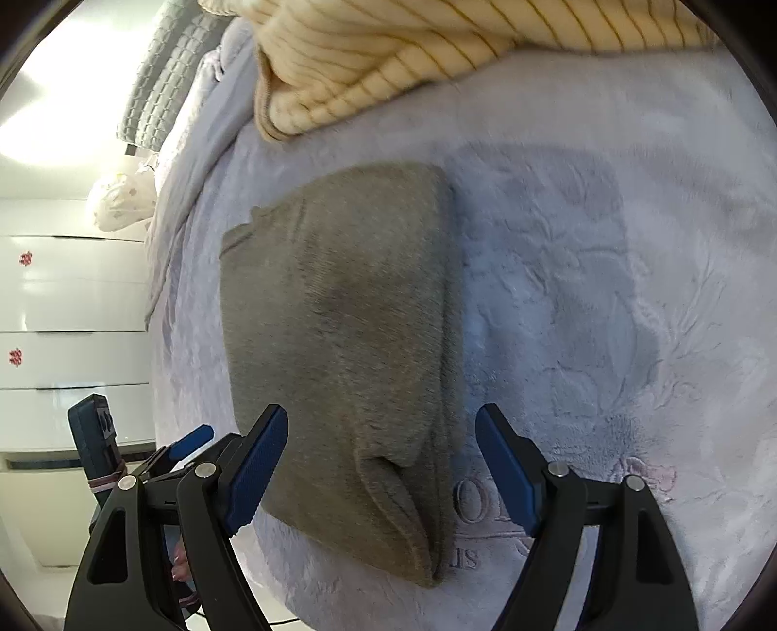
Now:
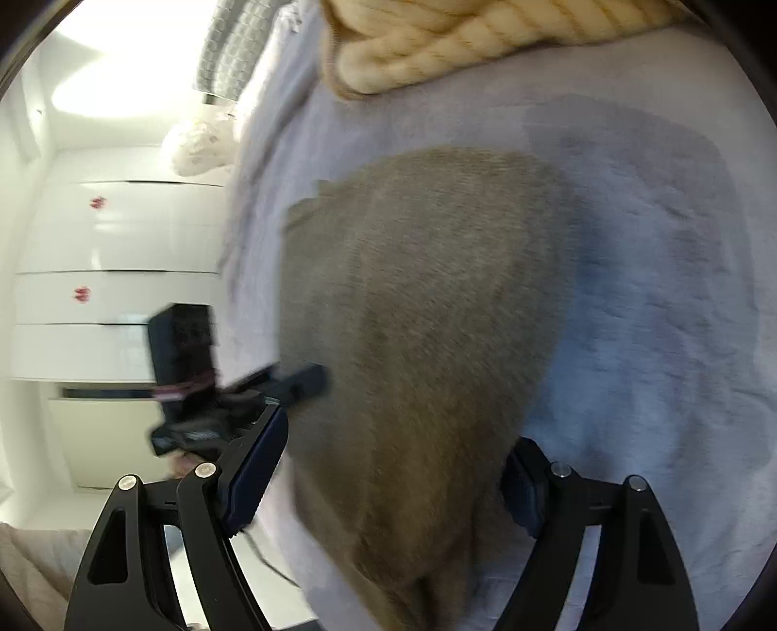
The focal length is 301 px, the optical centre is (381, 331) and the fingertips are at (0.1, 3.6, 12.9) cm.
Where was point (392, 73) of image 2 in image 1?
[313, 116]
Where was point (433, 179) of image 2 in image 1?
[357, 186]
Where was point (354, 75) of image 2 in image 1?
[283, 119]
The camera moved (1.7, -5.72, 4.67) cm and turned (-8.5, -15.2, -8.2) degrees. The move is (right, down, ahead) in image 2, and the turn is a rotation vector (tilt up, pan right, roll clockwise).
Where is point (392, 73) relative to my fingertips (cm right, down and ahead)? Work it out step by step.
Same point in image 1: (313, 116)
Lens distortion: too large to triangulate
Estimated depth ≈ 15.5 cm
Right of the camera ≈ 0.8 cm
Down from the camera ≈ -18.4 cm
From the fingertips = (right, down, depth) - fingertips = (0.8, -18.4, 15.5) - (0.1, 3.6, 12.9) = (0.7, -22.0, 2.6) cm
Is that point where the fingertips would close? no
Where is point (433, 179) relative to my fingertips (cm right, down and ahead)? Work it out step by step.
Same point in image 1: (357, 186)
Lens distortion: too large to triangulate
Estimated depth ≈ 11.9 cm
Right of the camera ≈ 2.3 cm
Down from the camera ≈ -6.7 cm
From the fingertips = (right, down, depth) - fingertips = (2.3, -6.7, 11.9) - (0.1, 3.6, 12.9) = (2.2, -10.3, -1.0) cm
Is that point where the fingertips would close? no
